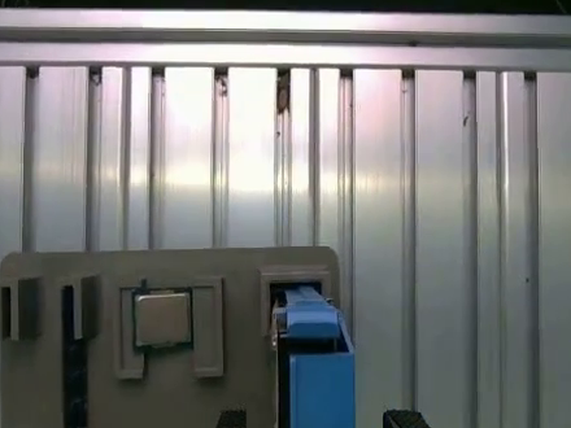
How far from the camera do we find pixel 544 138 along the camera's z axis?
1.099ft

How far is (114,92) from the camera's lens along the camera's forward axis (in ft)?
1.083

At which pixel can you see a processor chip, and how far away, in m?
(160, 318), 0.303 m

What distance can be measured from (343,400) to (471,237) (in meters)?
0.201

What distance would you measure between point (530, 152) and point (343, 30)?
0.145 meters

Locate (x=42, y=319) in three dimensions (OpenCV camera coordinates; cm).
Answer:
(-14.8, 6.4, 31.0)

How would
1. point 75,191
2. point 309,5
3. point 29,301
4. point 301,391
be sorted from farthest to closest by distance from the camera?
point 309,5, point 75,191, point 29,301, point 301,391

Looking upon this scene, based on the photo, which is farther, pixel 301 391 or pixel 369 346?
pixel 369 346

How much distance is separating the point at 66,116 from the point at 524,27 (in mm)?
300

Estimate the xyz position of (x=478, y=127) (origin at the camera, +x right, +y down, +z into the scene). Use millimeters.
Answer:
(124, -56, 334)

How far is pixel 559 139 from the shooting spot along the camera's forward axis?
1.100 feet

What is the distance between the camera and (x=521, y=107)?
1.101ft

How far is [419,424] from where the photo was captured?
138 millimetres

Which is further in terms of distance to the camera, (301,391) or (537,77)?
(537,77)

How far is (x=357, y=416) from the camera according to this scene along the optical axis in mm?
319

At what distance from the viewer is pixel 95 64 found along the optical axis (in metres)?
0.331

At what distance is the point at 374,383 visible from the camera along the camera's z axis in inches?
12.65

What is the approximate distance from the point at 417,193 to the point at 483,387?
13.0 centimetres
